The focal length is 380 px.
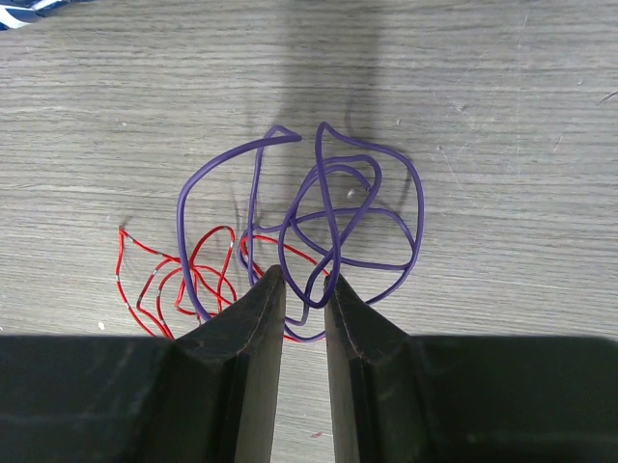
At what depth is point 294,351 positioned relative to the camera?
0.666 feet

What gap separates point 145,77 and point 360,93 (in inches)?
3.06

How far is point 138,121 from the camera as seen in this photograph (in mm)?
146

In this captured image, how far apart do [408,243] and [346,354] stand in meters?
0.095

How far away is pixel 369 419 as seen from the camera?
0.058m

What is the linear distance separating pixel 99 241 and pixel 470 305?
0.177m

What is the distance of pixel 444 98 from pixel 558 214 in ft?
0.201

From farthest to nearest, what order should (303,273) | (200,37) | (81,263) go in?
(81,263) > (303,273) > (200,37)

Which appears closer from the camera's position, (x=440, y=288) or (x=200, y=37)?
(x=200, y=37)

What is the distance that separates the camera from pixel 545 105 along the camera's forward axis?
118 mm

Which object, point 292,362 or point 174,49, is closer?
point 174,49

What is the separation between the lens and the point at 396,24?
11.3 cm

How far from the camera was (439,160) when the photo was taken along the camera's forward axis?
0.438 feet

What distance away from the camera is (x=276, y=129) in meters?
0.138

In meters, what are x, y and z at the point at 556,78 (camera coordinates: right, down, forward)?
(0.075, -0.046, 0.114)

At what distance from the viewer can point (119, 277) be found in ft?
0.643

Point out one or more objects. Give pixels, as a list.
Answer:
- red cable (196, 269)
- purple cable (340, 215)

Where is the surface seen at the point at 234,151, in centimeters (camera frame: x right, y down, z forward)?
(-2.9, -3.0, 14.3)
